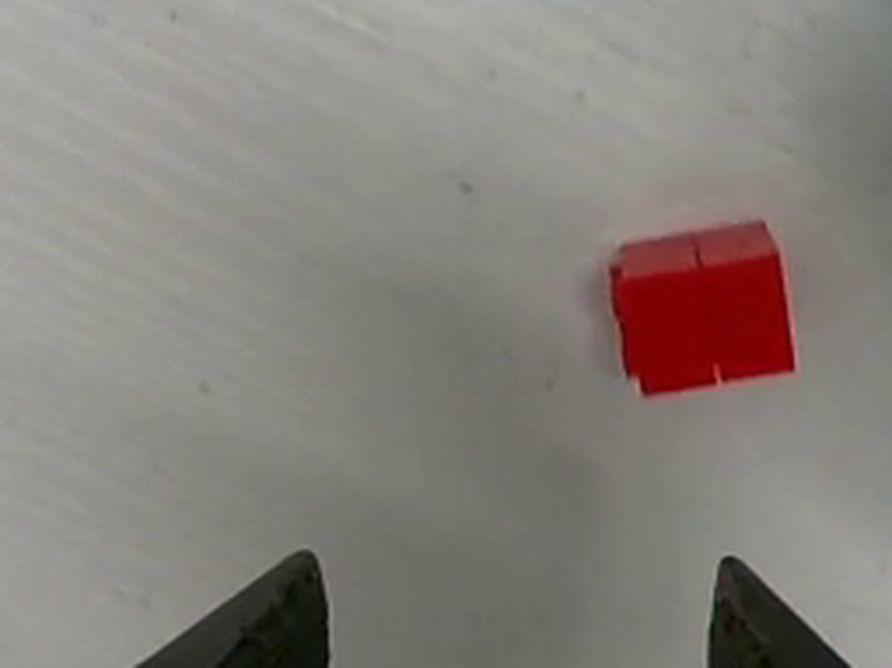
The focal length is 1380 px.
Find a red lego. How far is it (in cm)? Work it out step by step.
Pixel: (697, 299)
Endpoints: (619, 323), (784, 296)
Size in the image = √((784 − 619)² + (323 − 296)²) = 167 px
Physical size ≈ 2.1 cm
Depth = focal length × physical size / size in the image = 1380 × 2.1 / 167 = 17.4 cm
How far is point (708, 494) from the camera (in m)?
0.196
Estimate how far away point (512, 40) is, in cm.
17.1
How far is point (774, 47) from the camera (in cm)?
17.1
